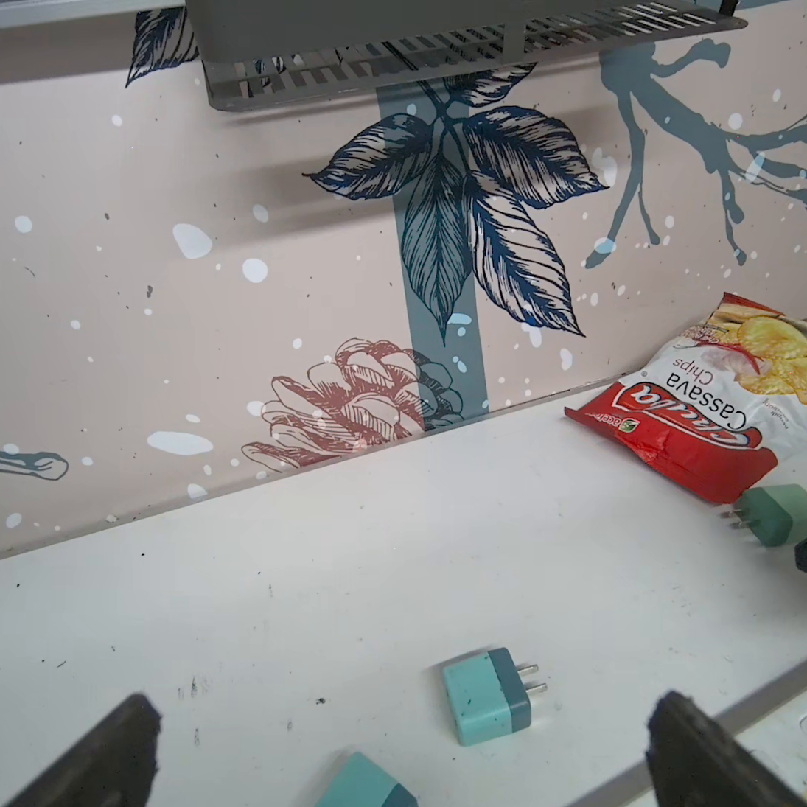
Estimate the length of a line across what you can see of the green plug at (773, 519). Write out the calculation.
True size ≈ 5.4 cm
Edges: (756, 536), (805, 490)
Size in the image = √((805 − 756)² + (536 − 490)²) = 67 px
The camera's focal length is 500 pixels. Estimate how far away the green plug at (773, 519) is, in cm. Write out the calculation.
Depth = focal length × true size ÷ size in the image = 500 × 5.4 ÷ 67 = 40.3 cm
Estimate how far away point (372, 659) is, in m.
0.364
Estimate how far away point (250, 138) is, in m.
0.451
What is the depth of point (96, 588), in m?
0.458
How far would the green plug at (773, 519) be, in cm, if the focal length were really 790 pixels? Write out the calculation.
Depth = focal length × true size ÷ size in the image = 790 × 5.4 ÷ 67 = 63.7 cm
